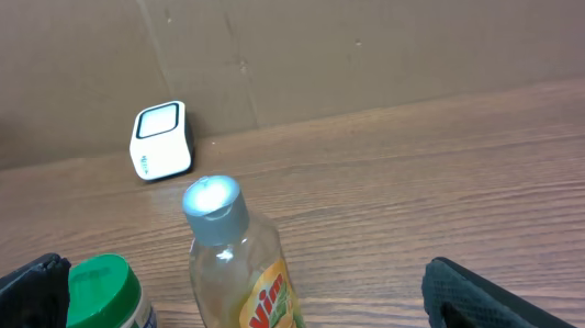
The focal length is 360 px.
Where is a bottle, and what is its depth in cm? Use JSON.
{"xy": [240, 280], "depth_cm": 18.5}
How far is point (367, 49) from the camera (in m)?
0.551
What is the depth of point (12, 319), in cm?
7.4
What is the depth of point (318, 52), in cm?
56.8
